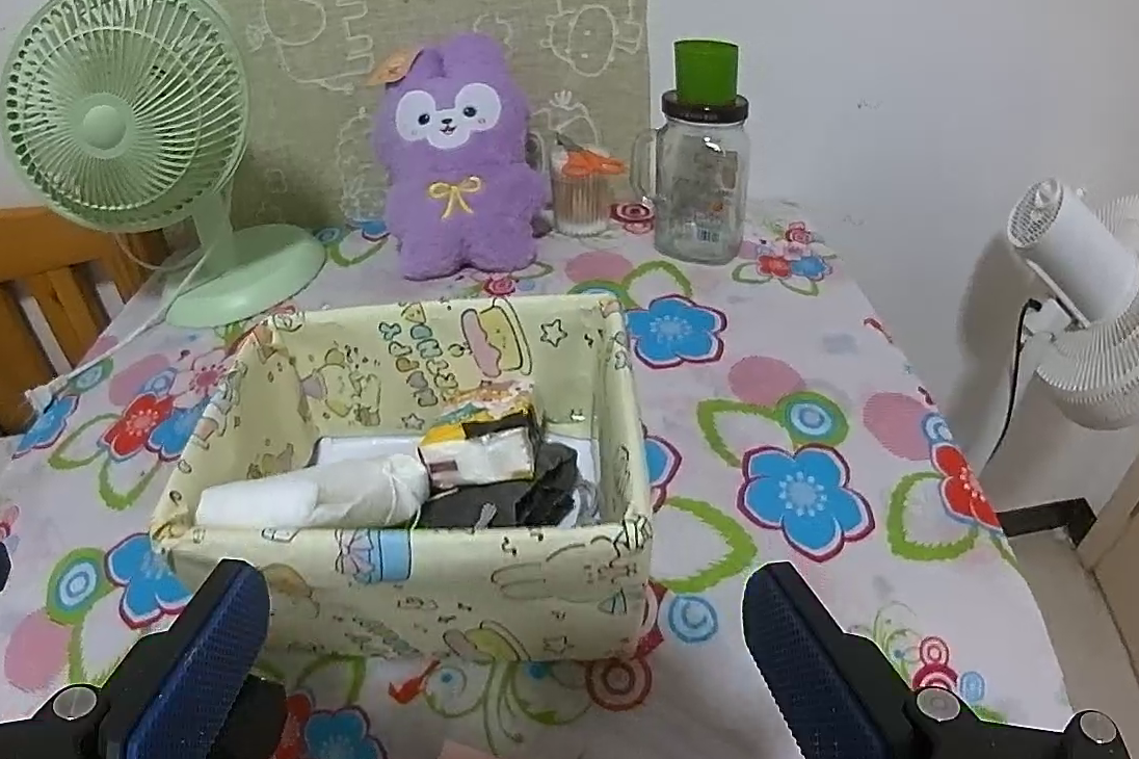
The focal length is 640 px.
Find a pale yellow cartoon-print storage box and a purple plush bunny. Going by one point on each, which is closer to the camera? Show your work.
Pale yellow cartoon-print storage box: pixel (321, 372), depth: about 35.5 cm
Purple plush bunny: pixel (466, 194), depth: about 51.0 cm
Depths: 35.5 < 51.0
Answer: pale yellow cartoon-print storage box
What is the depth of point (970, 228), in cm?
61.6
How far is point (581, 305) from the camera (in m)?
0.32
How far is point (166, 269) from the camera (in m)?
0.64
